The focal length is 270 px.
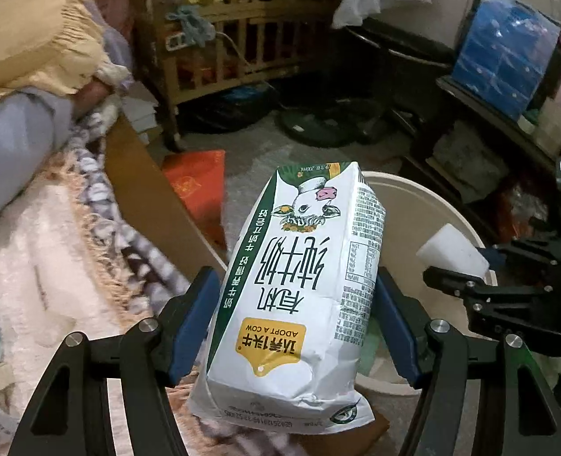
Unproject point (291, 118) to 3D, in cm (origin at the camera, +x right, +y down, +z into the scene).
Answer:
(4.7, -47.8, 113.2)

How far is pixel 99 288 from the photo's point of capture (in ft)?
0.70

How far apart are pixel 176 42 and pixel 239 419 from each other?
91.6 cm

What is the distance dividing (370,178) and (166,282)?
26.3cm

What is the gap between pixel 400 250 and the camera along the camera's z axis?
400 mm

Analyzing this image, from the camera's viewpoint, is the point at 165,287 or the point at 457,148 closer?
the point at 165,287

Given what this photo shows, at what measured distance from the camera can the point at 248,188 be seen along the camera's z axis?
932mm

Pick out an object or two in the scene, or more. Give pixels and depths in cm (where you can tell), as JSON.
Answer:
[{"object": "ruffled mustard-yellow pillow", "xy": [9, 44]}, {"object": "slatted wooden baby cot", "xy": [235, 26], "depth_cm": 77.5}]

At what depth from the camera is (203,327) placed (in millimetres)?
93

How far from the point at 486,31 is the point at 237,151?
3.292 ft

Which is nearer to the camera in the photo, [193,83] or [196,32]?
[196,32]

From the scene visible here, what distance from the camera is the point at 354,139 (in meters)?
1.12

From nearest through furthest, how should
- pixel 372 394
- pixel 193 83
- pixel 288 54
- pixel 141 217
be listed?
pixel 372 394, pixel 141 217, pixel 193 83, pixel 288 54

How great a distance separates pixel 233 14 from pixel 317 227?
96.5cm

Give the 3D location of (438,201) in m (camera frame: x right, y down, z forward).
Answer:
(0.210, -0.032, 0.320)

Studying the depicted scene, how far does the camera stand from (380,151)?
3.617ft

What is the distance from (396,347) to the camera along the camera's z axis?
7.9 centimetres

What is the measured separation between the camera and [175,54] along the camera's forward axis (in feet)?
2.38
